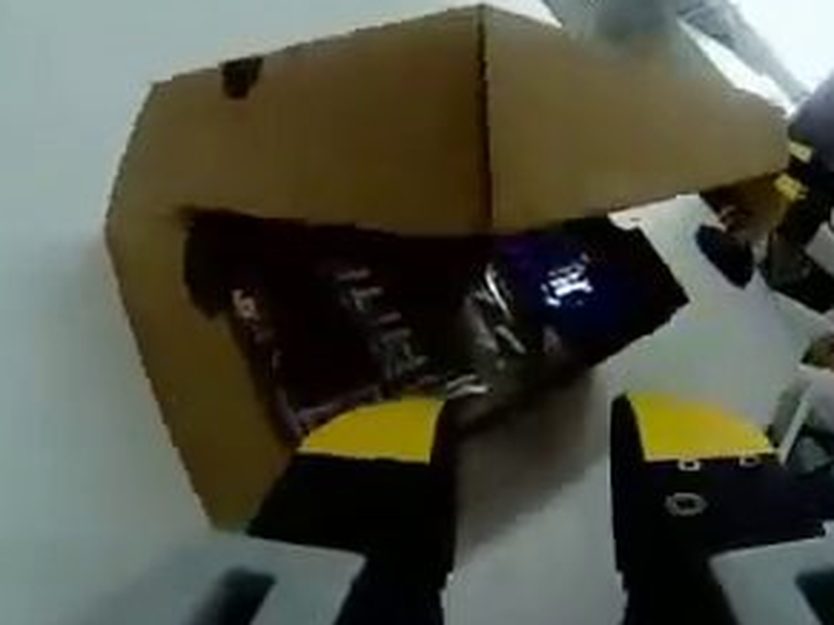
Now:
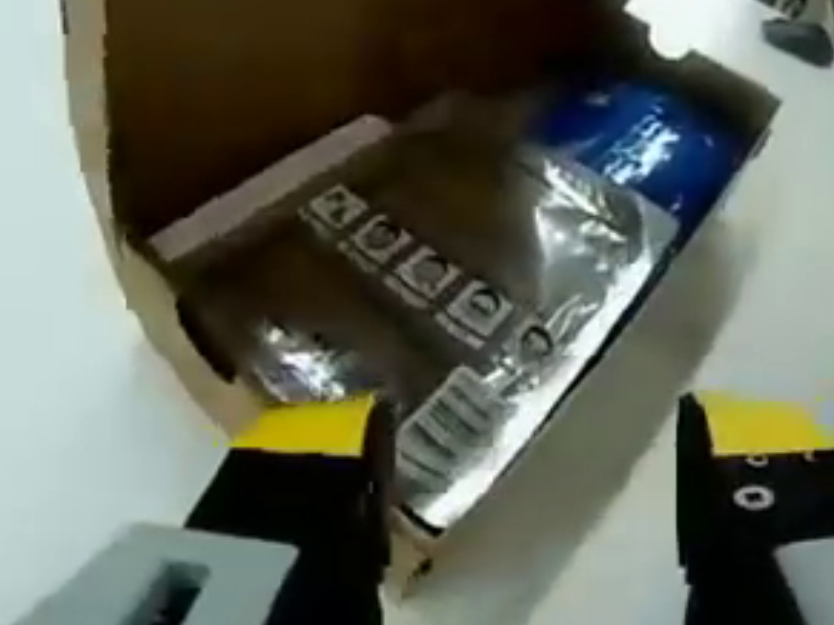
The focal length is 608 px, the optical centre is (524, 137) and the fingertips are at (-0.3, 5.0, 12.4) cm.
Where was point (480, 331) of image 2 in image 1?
[394, 366]
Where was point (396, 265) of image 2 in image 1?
[352, 288]
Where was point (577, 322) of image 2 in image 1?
[467, 396]
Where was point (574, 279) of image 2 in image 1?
[481, 364]
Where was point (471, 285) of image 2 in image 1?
[402, 330]
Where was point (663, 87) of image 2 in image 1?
[598, 245]
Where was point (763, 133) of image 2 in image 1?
[663, 319]
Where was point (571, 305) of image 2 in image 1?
[467, 381]
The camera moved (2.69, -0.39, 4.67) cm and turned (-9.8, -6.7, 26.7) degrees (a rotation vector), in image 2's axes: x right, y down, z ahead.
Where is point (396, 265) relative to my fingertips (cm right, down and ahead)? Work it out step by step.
Match in image 1: (352, 288)
Lens distortion: small
With the camera's turn undone = (352, 288) rotated by (9.8, 6.7, -26.7) degrees = (487, 224)
Parallax in x = 487 - 396 = 91 px
Pixels from centre = 487 - 524 = -37 px
Depth = (focal length * move right - pixels from centre * move ahead) / parallax = (608 * 2.69 - (-37) * 4.67) / 91 = (1635.52 - (-172.79)) / 91 = 1808.31 / 91 = 19.9 cm
Right of the camera: about -4.3 cm
Down from the camera: about 4.3 cm
Offset = (right, down, depth) - fingertips = (-4.3, 4.3, 19.9) - (-0.3, 5.0, 12.4) = (-4.0, -0.7, 7.5) cm
Is that point where the fingertips would close? no
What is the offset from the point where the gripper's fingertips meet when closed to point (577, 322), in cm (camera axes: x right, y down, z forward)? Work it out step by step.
Match in image 1: (467, 396)
Lens distortion: too large to triangulate
Depth by eye: about 20.0 cm
Right of the camera: about 1.8 cm
Down from the camera: about 6.3 cm
Offset = (right, down, depth) - fingertips = (1.8, 6.3, 20.0) - (-0.3, 5.0, 12.4) = (2.1, 1.3, 7.6) cm
Is that point where the fingertips would close? no
